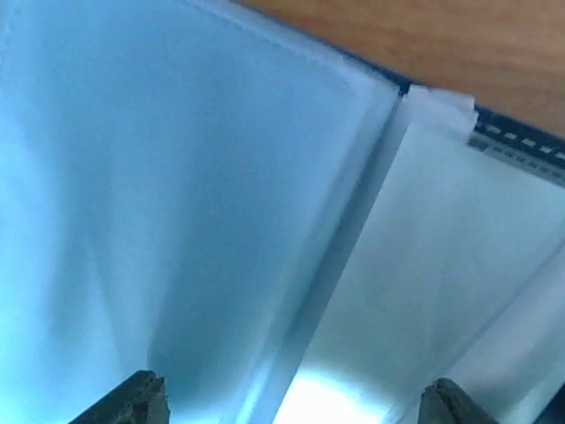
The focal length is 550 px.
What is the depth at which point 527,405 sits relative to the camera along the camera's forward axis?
0.116m

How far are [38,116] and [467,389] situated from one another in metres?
0.100

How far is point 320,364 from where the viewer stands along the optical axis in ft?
0.383

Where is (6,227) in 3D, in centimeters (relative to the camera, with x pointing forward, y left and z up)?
(10.1, 5.1, -0.3)

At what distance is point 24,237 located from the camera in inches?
4.02

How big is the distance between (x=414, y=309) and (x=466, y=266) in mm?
14

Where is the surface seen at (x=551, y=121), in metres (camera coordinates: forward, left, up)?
(0.110, -0.055, 0.019)

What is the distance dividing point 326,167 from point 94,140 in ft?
0.141

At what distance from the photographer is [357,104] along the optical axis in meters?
0.103

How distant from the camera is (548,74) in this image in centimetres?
10.7

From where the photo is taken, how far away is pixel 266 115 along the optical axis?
0.329ft

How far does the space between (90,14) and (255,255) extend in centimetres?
5.2

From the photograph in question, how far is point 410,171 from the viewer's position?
0.354ft

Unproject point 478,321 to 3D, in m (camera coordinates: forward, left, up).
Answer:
(0.116, -0.042, -0.023)

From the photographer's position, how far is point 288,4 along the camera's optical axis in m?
0.097

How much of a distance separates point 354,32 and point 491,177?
0.132 feet

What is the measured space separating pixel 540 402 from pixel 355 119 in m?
0.073

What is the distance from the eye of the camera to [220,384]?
4.55 inches
